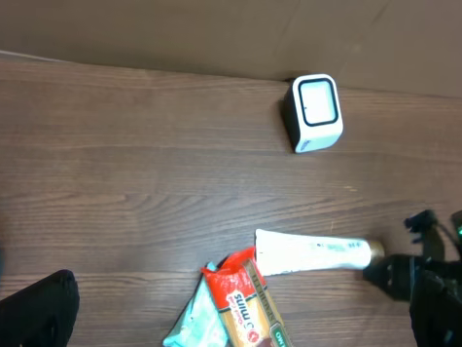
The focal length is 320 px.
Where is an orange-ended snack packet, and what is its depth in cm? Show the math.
Position in the image: (236, 284)
Edges: (220, 318), (270, 299)
Apparent size = √((270 − 220)² + (318 − 299)²) = 53 px
Physical size ≈ 7.8 cm
Distance from the camera = focal length × physical size ÷ apparent size = 320 × 7.8 ÷ 53 = 47.1 cm
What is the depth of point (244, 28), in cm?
54.0
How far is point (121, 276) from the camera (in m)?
0.48
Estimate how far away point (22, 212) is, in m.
0.48
